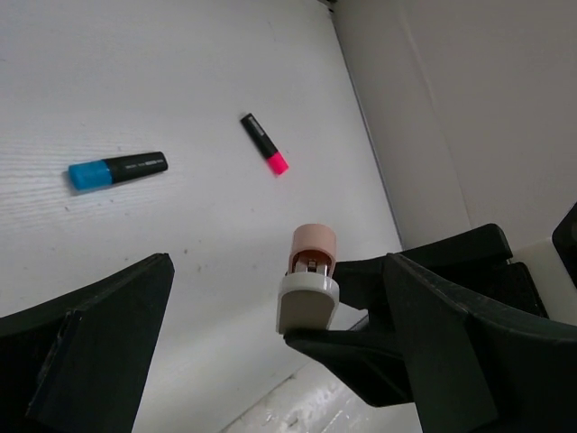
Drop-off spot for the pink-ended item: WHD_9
**Question:** In this photo, does the spot at pixel (352, 151) lie less than 36 centimeters from the point the shot was taken from?
**Answer:** No

**Question:** Given the spot at pixel (356, 273) and the pink-ended marker at pixel (264, 144), return the one farther from the camera.
**Answer:** pink-ended marker at pixel (264, 144)

**Question:** How far into the scene is the stapler at pixel (308, 286), counting from the camera in centimetres? Just the number.
**Answer:** 15

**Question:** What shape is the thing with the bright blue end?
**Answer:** Long and rectangular

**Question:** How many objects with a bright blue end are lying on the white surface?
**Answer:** One

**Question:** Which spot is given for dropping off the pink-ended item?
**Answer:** WHD_9

**Question:** Quick sanity check: the spot at pixel (559, 126) more than 100 centimeters out from the camera?
**Answer:** No

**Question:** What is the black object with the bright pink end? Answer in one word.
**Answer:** Highlighter

